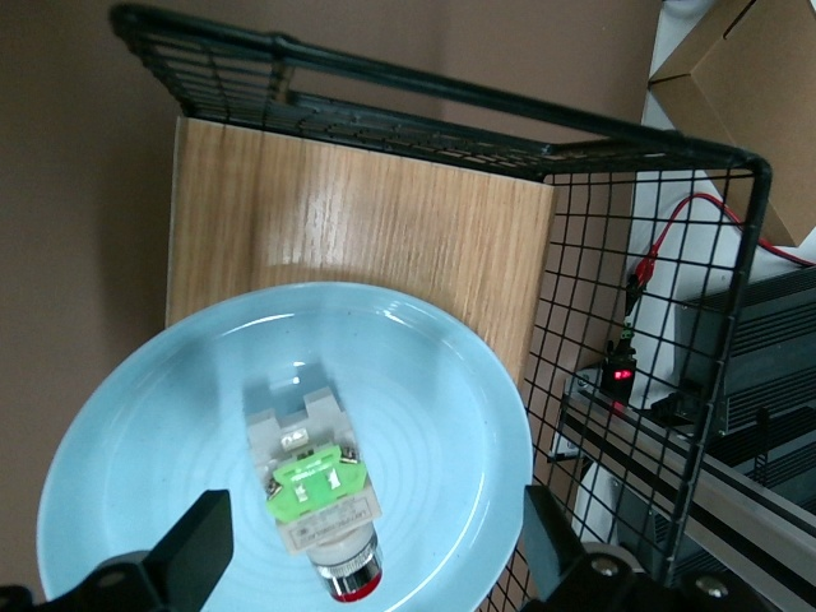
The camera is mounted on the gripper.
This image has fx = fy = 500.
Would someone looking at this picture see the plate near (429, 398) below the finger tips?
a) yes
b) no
b)
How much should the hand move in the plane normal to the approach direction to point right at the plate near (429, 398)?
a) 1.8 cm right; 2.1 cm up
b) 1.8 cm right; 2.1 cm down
a)
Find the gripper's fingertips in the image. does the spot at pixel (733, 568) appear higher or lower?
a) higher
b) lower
b)
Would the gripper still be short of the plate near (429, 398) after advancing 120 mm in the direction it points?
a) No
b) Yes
a)
